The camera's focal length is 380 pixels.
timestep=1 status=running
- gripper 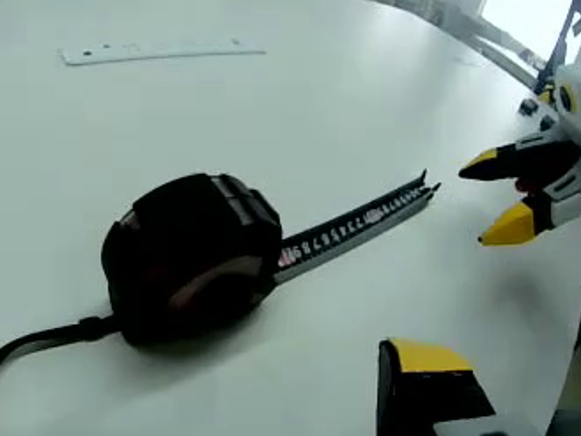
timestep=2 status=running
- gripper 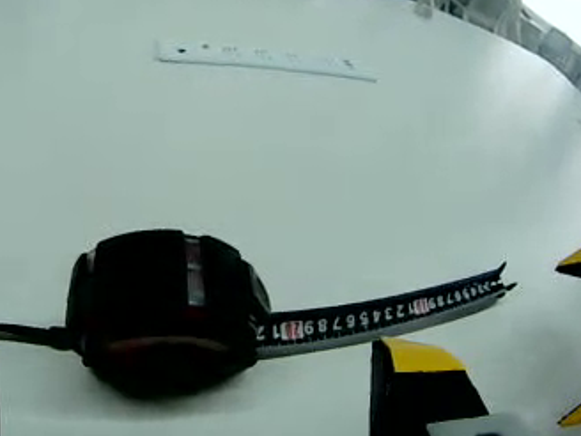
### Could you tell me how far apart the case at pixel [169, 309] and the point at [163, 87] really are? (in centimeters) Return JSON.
{"value_cm": 28.0}

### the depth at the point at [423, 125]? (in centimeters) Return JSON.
{"value_cm": 44.6}

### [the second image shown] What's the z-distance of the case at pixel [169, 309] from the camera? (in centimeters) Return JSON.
{"value_cm": 12.4}

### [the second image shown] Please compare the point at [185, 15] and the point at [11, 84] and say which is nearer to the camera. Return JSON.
{"value": "point at [11, 84]"}

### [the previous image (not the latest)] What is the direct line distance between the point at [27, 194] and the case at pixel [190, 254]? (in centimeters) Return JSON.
{"value_cm": 15.9}

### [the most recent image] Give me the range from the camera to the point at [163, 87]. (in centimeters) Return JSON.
{"value_cm": 33.9}

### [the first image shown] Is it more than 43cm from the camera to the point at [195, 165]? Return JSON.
{"value": false}

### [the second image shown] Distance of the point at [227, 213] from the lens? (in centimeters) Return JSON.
{"value_cm": 26.5}

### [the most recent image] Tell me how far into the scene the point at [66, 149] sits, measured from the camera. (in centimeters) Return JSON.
{"value_cm": 25.2}

